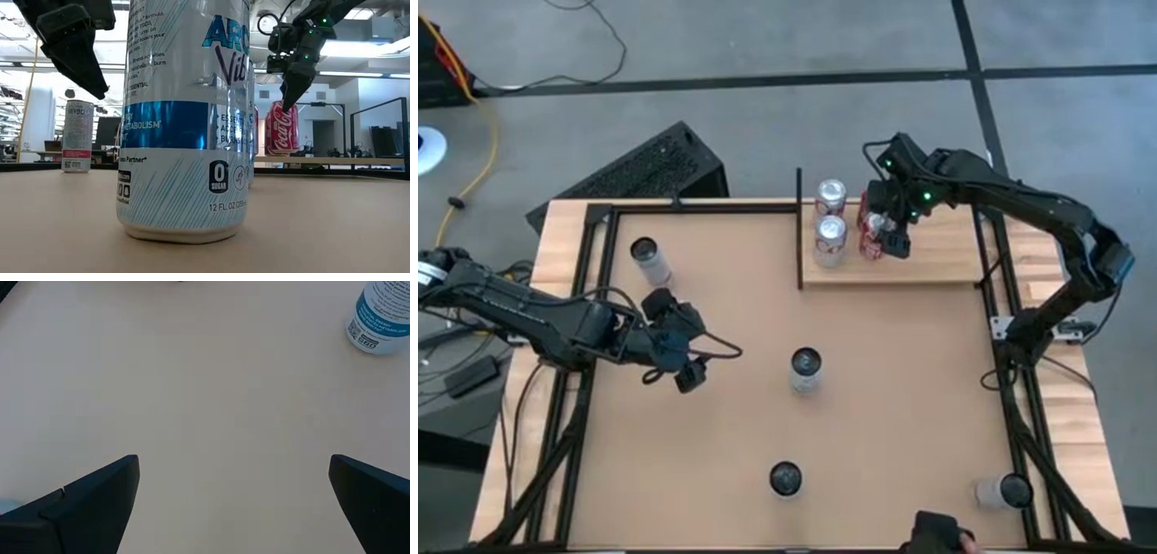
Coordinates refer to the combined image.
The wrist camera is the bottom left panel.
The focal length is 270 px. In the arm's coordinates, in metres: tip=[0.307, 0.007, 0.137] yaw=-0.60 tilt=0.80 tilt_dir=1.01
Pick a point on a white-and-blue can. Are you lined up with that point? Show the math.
White-and-blue can: at (397, 311)
Spot straight below the gripper: (229, 506)
Error right in the image ≈ 0.126 m
Error up in the image ≈ 0.125 m
Image right, in the arm's axes = (cos(yaw), sin(yaw)) = (cos(-0.60), sin(-0.60)) = (0.825, -0.565)
Image up, in the arm's axes = (-sin(yaw), cos(yaw)) = (0.565, 0.825)
Move = error right * image right + error up * image up = 0.126 * (0.825, -0.565) + 0.125 * (0.565, 0.825) = (0.175, 0.032) m
Target = tip + move = (0.307, 0.007) + (0.175, 0.032) = (0.482, 0.039) m
Distance to move = sqrt(0.175^2 + 0.032^2) = 0.178 m
Lined up (within 0.02 m)? 0.178 >= 0.02, so no
